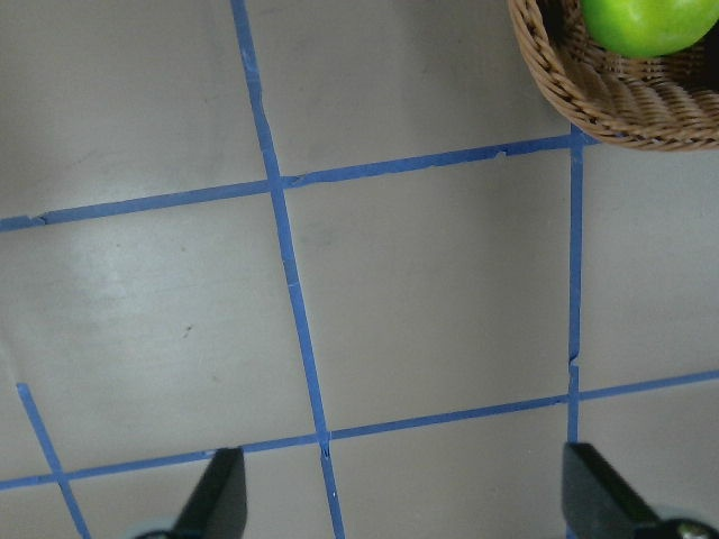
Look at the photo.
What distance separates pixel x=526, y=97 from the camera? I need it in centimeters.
39.3 centimeters
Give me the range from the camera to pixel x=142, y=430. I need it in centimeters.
47.2 centimeters
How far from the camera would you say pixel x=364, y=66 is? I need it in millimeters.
376 millimeters
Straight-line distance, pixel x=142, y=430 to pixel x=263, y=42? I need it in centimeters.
34.8 centimeters
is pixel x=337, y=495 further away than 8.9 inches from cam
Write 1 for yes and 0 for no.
1
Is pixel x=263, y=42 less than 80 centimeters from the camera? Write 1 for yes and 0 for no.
1
